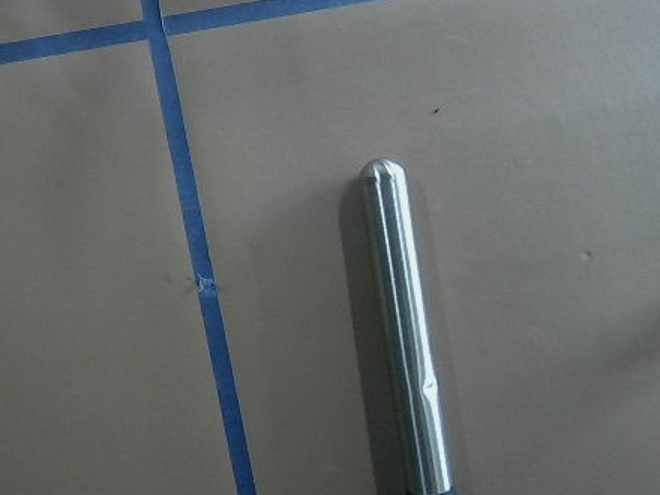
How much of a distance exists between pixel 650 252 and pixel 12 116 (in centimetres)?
34.3

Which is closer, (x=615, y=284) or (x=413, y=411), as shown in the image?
(x=413, y=411)

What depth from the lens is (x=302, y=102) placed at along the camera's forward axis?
0.36 meters

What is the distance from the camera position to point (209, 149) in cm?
35.2

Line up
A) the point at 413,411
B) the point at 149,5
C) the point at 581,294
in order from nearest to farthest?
the point at 149,5 → the point at 413,411 → the point at 581,294

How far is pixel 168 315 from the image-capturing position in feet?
1.17

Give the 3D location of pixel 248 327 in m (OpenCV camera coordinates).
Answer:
(-0.043, 0.042, 0.364)

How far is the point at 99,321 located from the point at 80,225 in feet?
0.16

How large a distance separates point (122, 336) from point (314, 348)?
9.9 centimetres

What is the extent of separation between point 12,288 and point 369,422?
197 millimetres

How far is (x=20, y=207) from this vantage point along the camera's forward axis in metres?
0.34

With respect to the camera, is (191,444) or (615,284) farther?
(615,284)

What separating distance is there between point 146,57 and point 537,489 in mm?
311

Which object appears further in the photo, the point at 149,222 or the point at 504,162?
the point at 504,162

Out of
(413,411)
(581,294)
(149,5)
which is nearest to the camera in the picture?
(149,5)

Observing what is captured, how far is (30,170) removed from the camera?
13.40 inches

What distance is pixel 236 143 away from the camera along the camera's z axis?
1.161 ft

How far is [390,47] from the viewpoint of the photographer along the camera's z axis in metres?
0.36

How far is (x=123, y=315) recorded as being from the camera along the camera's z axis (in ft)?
1.16

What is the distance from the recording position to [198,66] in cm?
34.7

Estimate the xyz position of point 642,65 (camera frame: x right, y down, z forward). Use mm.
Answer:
(168, -98, 381)

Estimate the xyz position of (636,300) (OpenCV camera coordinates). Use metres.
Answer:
(0.167, 0.029, 0.393)

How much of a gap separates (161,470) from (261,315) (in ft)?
0.31
